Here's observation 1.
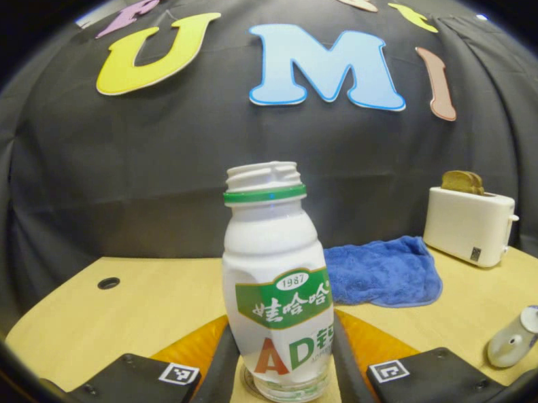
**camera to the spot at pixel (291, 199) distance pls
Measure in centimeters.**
9.5

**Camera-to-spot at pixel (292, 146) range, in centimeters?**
43.5

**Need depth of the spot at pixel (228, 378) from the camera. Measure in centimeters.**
7.3

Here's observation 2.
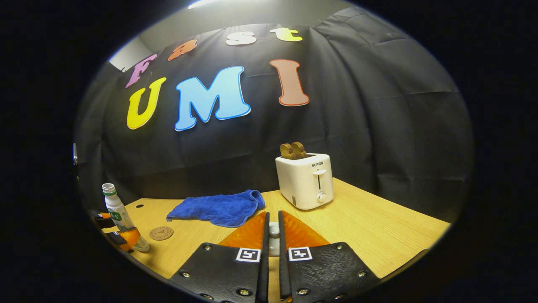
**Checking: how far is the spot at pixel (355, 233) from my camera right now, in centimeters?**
18.0

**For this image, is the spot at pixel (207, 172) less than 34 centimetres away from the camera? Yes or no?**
no

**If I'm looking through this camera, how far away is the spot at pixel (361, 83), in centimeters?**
41.8

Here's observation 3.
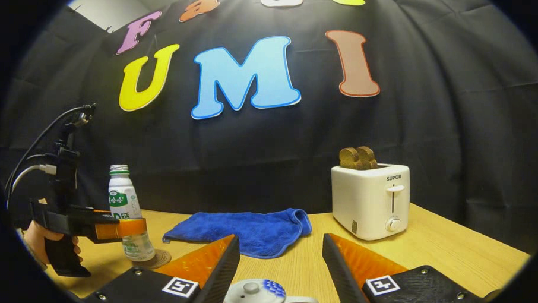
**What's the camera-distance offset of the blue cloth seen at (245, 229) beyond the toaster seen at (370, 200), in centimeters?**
10.3

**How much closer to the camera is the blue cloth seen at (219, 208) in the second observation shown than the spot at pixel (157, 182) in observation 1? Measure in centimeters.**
5.8

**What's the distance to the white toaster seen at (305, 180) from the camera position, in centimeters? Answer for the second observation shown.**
32.1

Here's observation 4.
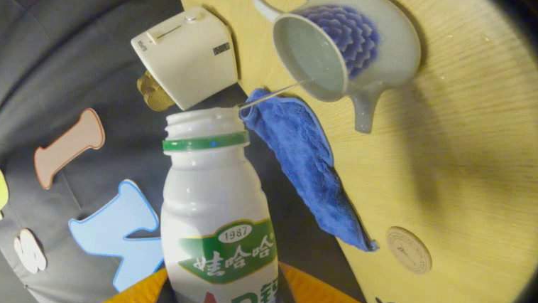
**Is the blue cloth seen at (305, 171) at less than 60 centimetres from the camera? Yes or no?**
yes

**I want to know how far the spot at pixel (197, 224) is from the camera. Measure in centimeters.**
7.8

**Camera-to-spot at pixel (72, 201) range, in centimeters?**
48.3

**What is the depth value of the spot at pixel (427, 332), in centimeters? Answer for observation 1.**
17.2

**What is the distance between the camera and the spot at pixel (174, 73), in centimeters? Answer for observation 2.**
44.6

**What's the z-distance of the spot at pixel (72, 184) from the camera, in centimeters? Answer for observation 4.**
49.0

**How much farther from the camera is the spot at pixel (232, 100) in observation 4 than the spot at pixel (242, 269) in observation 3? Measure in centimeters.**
32.5

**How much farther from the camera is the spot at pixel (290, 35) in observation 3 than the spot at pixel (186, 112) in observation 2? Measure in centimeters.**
9.6

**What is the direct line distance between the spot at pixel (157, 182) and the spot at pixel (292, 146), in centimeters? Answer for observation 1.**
30.8

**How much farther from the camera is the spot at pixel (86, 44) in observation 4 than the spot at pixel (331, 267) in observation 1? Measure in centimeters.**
16.6

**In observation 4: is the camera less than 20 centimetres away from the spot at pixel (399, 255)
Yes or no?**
no

